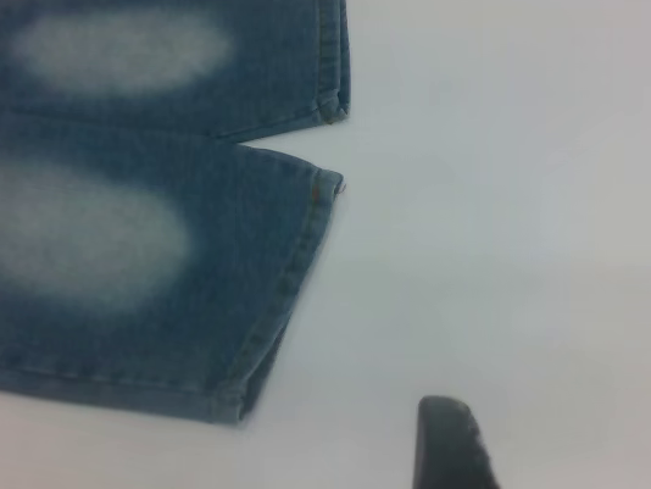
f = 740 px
Prompt: Which of the spot at pixel (610, 337) or the hems at (329, 60) is the shorter distance from the camera?
Response: The spot at pixel (610, 337)

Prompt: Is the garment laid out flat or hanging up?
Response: It is laid out flat.

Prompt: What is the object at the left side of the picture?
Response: It is a pair of denim shorts or jeans.

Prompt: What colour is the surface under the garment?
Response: The surface is white.

Prompt: is the spot at pixel (0, 364) closer than 70 cm to the camera
Response: Yes

